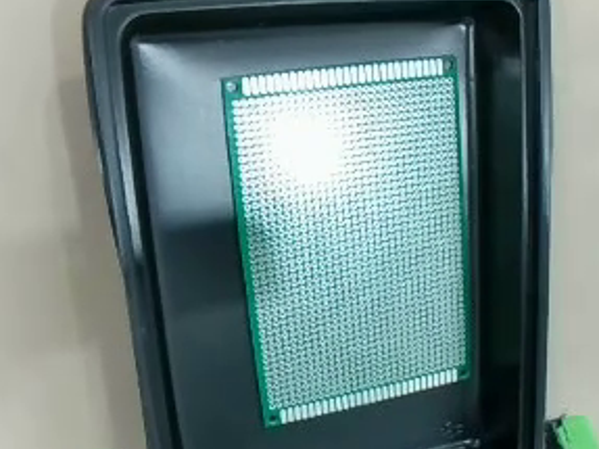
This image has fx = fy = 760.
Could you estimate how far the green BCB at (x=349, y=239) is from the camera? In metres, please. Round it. It's about 0.25m away.
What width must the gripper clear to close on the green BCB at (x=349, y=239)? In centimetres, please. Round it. Close to 8cm.
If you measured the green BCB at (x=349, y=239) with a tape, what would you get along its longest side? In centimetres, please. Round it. I'd say 12cm.
